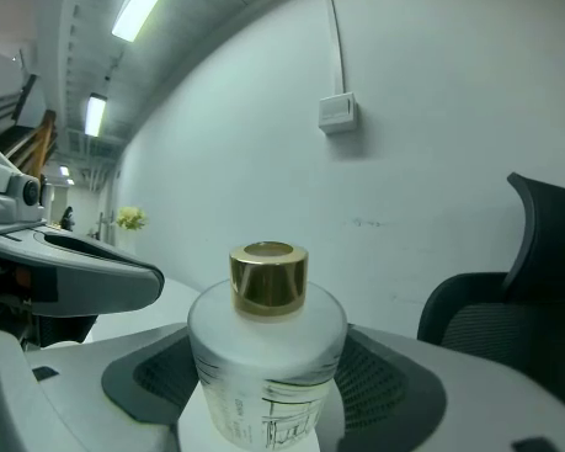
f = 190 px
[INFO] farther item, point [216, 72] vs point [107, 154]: Point [107, 154]
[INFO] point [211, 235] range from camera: 69.0cm
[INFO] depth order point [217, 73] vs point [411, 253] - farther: Point [217, 73]
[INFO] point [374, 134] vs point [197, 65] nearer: Point [374, 134]
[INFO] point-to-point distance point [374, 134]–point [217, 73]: 99.8cm
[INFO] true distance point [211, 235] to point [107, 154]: 438.4cm
